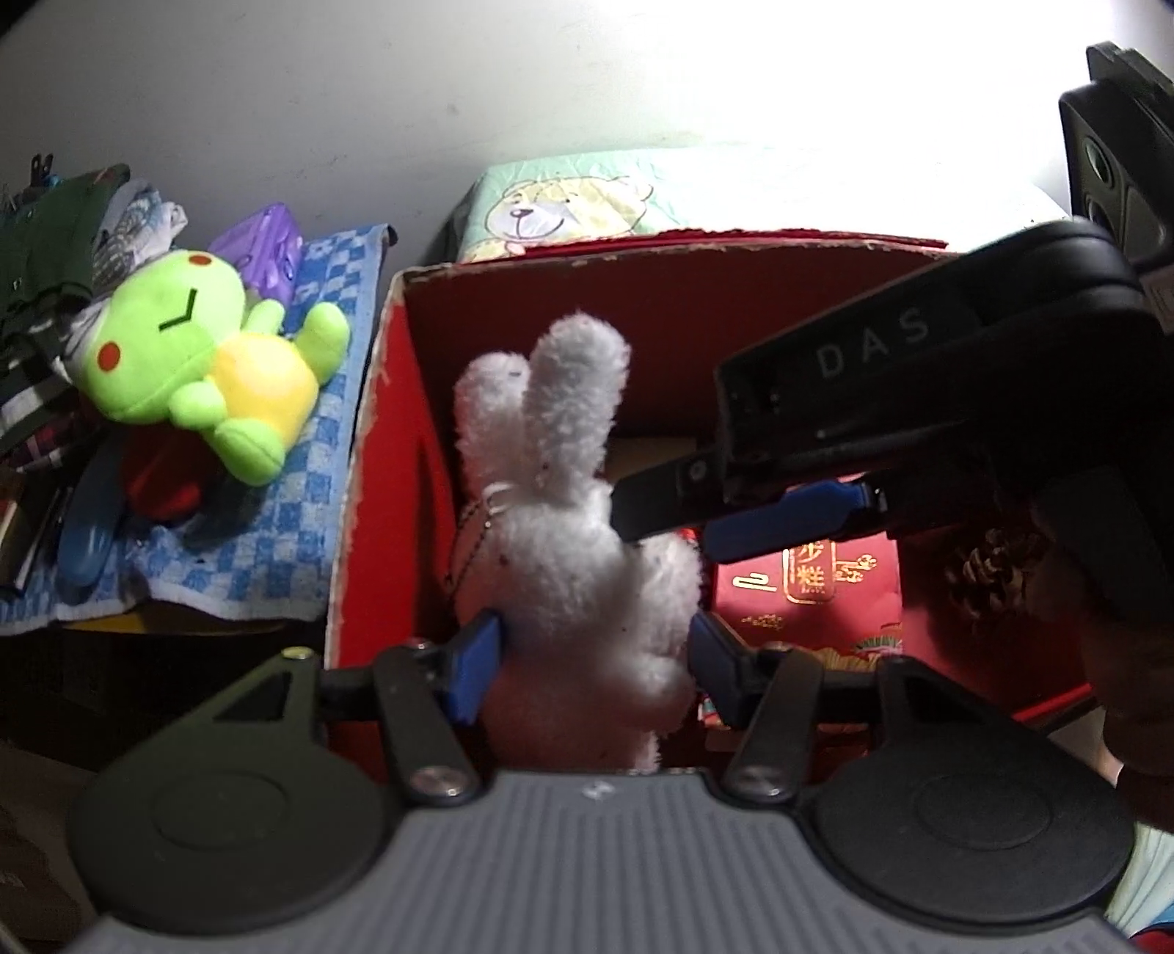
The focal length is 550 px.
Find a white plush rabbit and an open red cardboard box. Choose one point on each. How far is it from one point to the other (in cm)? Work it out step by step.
White plush rabbit: at (572, 558), depth ≈ 14.1 cm
Open red cardboard box: at (374, 477), depth ≈ 14.7 cm
Gap across the image ≈ 6.1 cm
Depth gap = 14.7 − 14.1 = 0.6 cm
Total distance = √(gap across the image² + depth gap²) = √(6.1² + 0.6²) = 6.1 cm
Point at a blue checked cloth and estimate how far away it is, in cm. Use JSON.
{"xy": [242, 558], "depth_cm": 28.1}
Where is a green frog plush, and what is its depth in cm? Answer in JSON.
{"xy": [191, 352], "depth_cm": 24.6}
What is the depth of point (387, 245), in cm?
46.7
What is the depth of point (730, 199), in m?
0.439
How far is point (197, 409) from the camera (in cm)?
24.0
